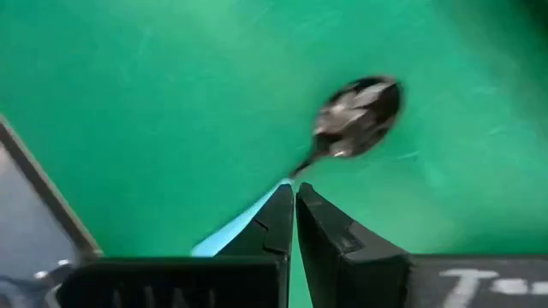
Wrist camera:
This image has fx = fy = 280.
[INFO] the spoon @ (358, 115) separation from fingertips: 8.9 cm
